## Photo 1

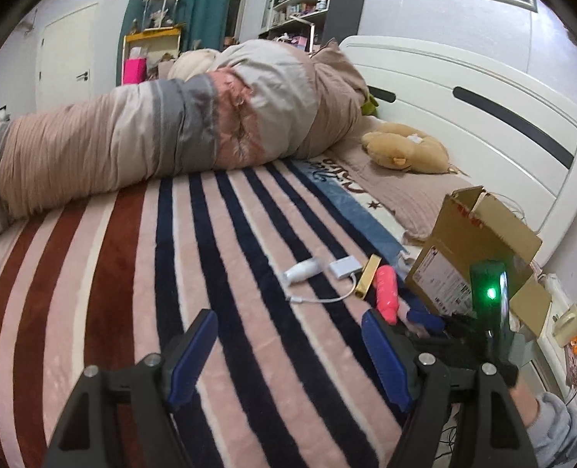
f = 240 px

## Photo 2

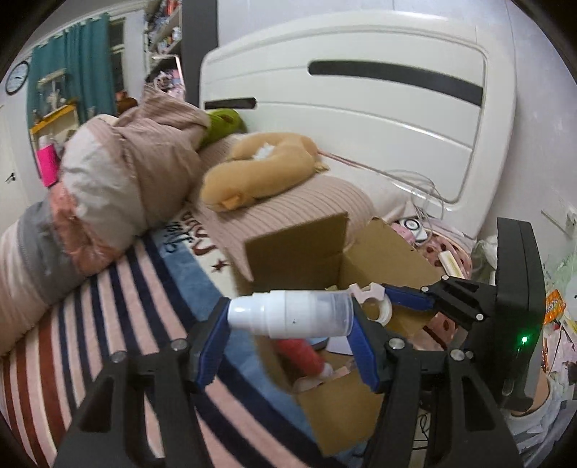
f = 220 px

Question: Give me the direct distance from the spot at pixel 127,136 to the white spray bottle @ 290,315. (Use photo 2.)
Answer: 57.3 cm

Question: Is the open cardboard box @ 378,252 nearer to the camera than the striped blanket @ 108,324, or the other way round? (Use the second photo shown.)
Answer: the open cardboard box

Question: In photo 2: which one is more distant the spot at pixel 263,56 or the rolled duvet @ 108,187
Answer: the spot at pixel 263,56

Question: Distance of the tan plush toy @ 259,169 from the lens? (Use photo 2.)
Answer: 46.5 cm

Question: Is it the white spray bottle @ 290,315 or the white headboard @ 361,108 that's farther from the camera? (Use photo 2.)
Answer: the white headboard

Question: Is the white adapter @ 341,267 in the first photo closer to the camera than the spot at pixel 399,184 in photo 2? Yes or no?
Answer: yes

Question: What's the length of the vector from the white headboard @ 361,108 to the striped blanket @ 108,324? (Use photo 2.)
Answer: 82.5 cm

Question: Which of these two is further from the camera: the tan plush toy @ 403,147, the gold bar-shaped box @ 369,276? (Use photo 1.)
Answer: the tan plush toy

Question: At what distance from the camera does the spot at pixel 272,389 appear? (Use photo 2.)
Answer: 26.7 cm

